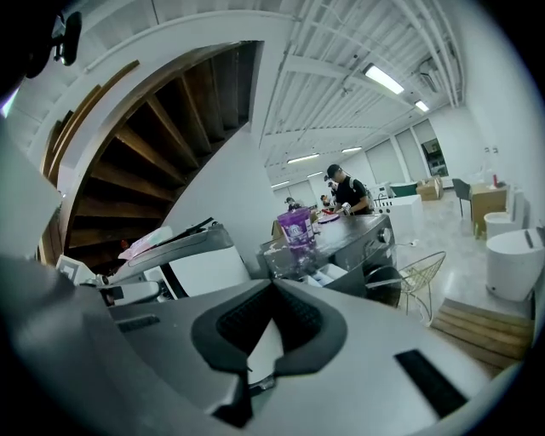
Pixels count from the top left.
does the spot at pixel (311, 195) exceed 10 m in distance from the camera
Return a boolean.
false
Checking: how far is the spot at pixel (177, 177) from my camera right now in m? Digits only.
1.28
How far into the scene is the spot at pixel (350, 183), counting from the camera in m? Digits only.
1.50
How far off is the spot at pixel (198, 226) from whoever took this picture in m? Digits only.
0.62
